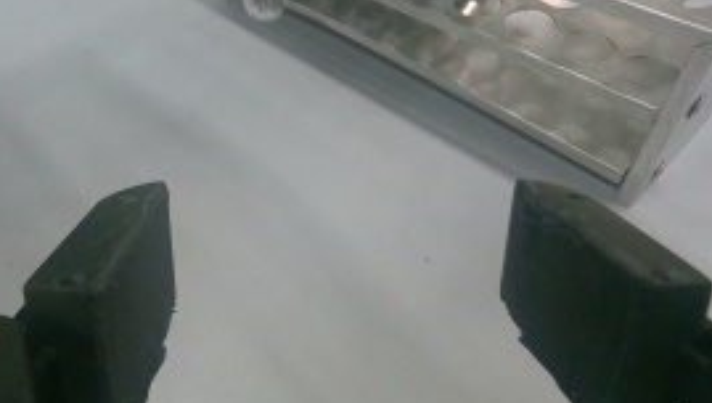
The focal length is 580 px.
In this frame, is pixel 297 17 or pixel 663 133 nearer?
pixel 663 133

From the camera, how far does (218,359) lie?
0.612 ft

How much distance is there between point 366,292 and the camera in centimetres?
20.2

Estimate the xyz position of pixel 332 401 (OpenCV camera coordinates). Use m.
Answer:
(-0.008, 0.063, 0.177)

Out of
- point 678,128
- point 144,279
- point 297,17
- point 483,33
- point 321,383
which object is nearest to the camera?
point 144,279

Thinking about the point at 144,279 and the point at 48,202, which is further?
the point at 48,202

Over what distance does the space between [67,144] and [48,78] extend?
5.6 centimetres

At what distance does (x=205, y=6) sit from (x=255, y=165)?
0.429 feet

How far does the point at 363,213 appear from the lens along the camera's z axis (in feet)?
0.740

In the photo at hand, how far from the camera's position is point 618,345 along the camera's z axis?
7.8 cm

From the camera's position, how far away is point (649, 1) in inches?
7.12

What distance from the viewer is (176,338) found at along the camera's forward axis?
0.630 ft

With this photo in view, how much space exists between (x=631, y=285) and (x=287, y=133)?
0.640 feet

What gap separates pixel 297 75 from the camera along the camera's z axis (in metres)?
0.281

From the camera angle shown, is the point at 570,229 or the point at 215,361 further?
the point at 215,361

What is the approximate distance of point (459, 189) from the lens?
232 mm

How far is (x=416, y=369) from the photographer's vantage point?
7.24 inches

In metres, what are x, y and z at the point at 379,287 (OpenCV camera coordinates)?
(0.008, 0.030, 0.204)

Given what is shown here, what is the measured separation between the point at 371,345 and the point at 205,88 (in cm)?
15.6

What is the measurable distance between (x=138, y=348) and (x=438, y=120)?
0.652 ft

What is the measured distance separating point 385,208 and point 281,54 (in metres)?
0.112

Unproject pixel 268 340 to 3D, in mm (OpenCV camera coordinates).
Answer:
(-30, 47, 191)

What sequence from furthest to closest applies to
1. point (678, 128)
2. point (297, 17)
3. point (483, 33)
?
point (297, 17) → point (483, 33) → point (678, 128)
